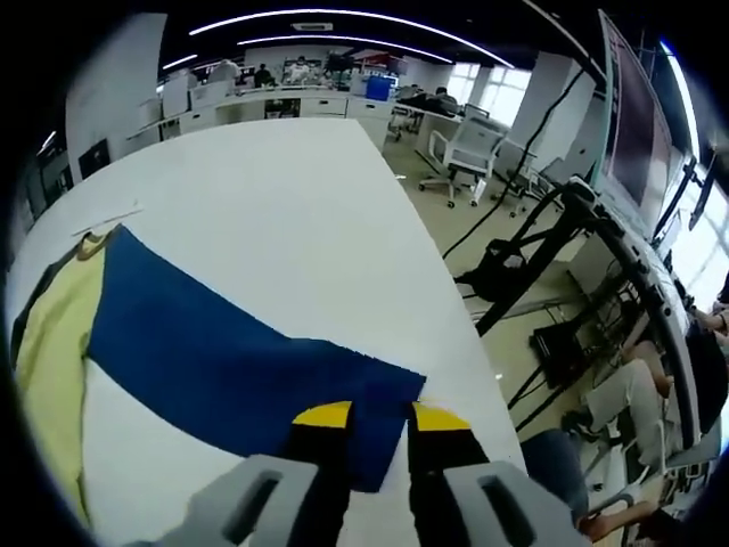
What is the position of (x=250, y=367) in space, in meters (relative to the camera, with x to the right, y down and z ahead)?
(-0.085, 0.051, 0.142)

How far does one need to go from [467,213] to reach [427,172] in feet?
2.795

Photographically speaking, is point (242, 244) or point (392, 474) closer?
point (392, 474)

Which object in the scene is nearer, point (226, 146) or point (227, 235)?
point (227, 235)

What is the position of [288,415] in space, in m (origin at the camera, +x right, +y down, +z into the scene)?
(-0.055, 0.077, 0.131)

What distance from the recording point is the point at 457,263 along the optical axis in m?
1.482

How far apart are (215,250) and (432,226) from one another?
166.2 centimetres

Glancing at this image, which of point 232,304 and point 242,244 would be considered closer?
point 232,304

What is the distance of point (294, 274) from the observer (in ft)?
0.694

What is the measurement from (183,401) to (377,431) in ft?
0.452

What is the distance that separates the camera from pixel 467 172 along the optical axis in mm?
1773

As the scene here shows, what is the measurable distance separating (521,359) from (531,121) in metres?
3.643

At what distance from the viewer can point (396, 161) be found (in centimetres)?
254.0

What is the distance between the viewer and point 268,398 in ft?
0.441

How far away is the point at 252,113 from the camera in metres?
2.694

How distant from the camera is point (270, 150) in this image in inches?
16.29

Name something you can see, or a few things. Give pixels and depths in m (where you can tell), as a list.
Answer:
- yellow cloth [52,342]
- blue template [227,353]: 0.146 m
- bench edge stand office chairs [473,143]: 1.652 m

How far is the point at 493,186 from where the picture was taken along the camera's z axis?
8.992 ft
